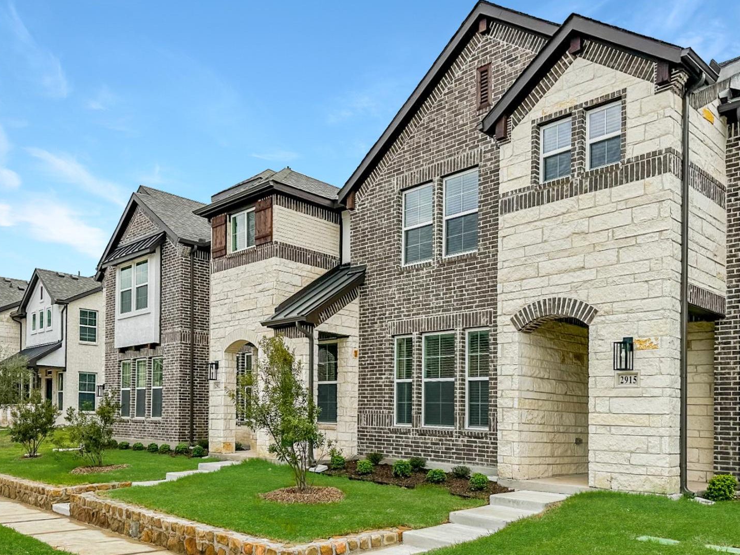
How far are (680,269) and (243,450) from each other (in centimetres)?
1335

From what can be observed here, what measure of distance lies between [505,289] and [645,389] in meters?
3.12

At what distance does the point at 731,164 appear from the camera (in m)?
11.7

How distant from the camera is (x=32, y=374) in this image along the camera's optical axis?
3220 cm

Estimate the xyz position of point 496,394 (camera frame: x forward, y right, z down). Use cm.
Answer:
(1315, 243, 226)

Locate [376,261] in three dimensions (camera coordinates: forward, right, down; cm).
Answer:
(1623, 16, -37)

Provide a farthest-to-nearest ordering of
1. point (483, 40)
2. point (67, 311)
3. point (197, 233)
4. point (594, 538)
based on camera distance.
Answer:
1. point (67, 311)
2. point (197, 233)
3. point (483, 40)
4. point (594, 538)

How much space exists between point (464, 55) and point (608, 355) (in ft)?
25.0

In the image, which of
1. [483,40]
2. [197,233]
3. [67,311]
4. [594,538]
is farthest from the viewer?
[67,311]

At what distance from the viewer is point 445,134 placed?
15.1 meters

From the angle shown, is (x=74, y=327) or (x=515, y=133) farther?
(x=74, y=327)

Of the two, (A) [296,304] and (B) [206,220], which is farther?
(B) [206,220]

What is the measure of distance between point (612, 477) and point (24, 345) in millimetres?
33804

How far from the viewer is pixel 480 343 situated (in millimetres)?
13729

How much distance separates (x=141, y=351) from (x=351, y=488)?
12.9 m

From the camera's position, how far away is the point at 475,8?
14.7 m

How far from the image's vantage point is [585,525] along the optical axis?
28.5 feet

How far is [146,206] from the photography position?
75.9 ft

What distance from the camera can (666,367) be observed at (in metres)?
10.1

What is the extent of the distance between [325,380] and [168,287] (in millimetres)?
7777

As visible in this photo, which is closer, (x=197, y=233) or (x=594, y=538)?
(x=594, y=538)

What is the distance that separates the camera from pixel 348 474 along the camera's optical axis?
14367 mm

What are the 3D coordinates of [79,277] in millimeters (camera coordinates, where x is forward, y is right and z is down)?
(36295, -15389, -13)
